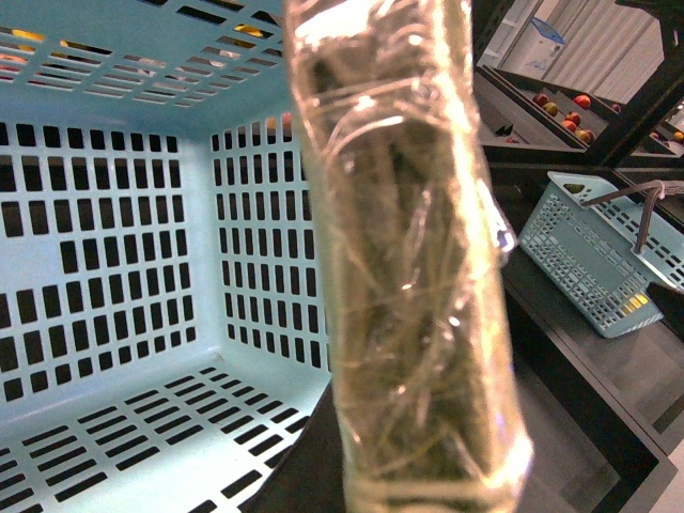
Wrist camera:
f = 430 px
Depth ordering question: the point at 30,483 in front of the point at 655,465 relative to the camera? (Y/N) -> Y
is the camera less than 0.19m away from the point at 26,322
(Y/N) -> N
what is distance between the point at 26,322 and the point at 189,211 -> 0.139m
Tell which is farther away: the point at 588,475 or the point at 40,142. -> The point at 588,475
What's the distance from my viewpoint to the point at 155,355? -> 0.351m
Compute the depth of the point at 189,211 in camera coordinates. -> 0.355m
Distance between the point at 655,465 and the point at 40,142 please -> 0.865m
